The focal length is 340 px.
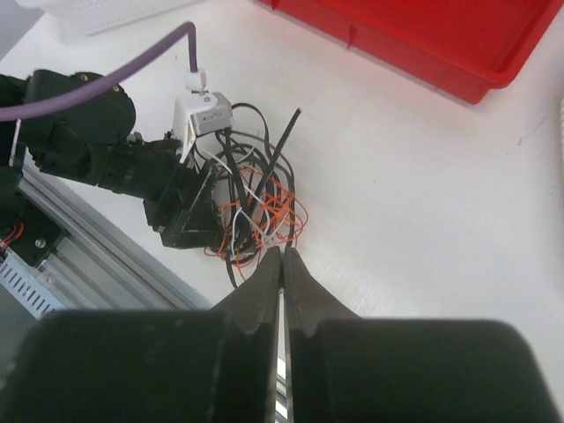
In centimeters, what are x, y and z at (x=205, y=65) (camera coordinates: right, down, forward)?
(-13.4, -23.6, 55.5)

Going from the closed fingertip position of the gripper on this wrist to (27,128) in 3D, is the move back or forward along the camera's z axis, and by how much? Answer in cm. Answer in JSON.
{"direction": "forward", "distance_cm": 10.8}

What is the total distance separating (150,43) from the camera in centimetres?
58.4

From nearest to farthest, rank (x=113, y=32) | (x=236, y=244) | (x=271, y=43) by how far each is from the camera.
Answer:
(x=236, y=244)
(x=271, y=43)
(x=113, y=32)

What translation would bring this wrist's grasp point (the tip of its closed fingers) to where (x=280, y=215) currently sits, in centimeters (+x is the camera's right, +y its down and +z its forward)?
(-0.8, -1.2, 31.5)

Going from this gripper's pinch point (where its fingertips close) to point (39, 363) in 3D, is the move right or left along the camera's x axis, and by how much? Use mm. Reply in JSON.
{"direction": "left", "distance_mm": 21}

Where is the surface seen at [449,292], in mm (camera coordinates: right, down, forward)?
(201, 101, 425)

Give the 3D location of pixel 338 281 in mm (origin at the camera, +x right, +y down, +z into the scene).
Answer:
(66, 91, 445)

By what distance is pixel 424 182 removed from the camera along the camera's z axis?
0.467 meters

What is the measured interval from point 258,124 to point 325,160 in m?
0.118

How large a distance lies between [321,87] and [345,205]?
192 millimetres

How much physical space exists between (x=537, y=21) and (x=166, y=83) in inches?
20.93

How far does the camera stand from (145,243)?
1.608ft

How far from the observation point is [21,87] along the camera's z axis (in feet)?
0.882

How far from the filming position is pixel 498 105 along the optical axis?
0.487 metres

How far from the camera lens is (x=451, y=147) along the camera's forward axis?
477 mm

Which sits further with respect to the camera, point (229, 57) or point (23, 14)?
point (23, 14)

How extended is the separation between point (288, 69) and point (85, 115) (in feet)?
1.194

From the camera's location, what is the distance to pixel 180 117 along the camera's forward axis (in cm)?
32.8

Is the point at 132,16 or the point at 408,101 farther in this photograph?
the point at 132,16

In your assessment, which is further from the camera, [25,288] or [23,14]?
[23,14]

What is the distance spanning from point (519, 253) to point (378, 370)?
48.8 centimetres

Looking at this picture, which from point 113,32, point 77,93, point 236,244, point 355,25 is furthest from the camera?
point 113,32

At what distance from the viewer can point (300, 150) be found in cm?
50.1

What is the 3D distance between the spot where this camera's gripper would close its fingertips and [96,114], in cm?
19.3

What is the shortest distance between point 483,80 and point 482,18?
7.07 inches

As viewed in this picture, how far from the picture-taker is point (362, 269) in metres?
0.445
